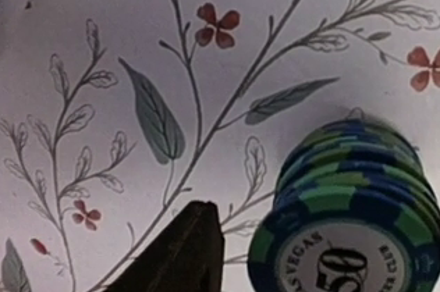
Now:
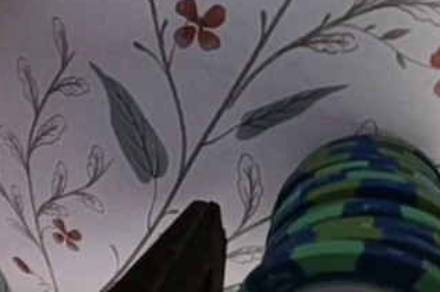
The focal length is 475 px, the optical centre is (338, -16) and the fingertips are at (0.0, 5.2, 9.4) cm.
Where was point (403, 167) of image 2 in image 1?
[384, 142]
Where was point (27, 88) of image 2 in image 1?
[58, 81]
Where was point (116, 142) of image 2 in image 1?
[139, 128]
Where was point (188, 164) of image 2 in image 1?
[203, 147]
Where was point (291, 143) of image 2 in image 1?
[292, 127]
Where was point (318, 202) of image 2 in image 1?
[317, 165]
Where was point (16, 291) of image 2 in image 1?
[30, 272]
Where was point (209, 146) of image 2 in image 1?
[221, 130]
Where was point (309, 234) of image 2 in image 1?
[312, 185]
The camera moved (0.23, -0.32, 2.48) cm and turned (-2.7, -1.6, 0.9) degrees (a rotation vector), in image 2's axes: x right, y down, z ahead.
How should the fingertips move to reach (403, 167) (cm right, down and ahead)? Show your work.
Same point in image 1: (384, 142)
Lens distortion: large, but it has little effect on this depth
With the camera's turn undone = (384, 142) rotated by (2.7, 1.6, -0.9) degrees = (399, 117)
Parallax in y = 117 - 167 = -50 px
Pixels from centre = 117 - (-16) = 133 px
Depth = (focal length * move down - pixels from centre * move ahead) / parallax = (475 * (-0.32) - 133 * 2.48) / (-50) = (-152 - 329.84) / (-50) = -481.84 / (-50) = 9.6 cm
Right of the camera: about 1.4 cm
Down from the camera: about 3.9 cm
Offset = (right, down, depth) - fingertips = (1.4, 3.9, 9.6) - (0.0, 5.2, 9.4) = (1.4, -1.3, 0.2) cm
Between the fingers? maybe
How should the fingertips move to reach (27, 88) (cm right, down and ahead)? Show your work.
Same point in image 1: (58, 81)
Lens distortion: too large to triangulate
Estimated depth: about 11.6 cm
Right of the camera: about -9.1 cm
Down from the camera: about 3.0 cm
Offset = (right, down, depth) - fingertips = (-9.1, 3.0, 11.6) - (0.0, 5.2, 9.4) = (-9.1, -2.2, 2.2) cm
Between the fingers? no
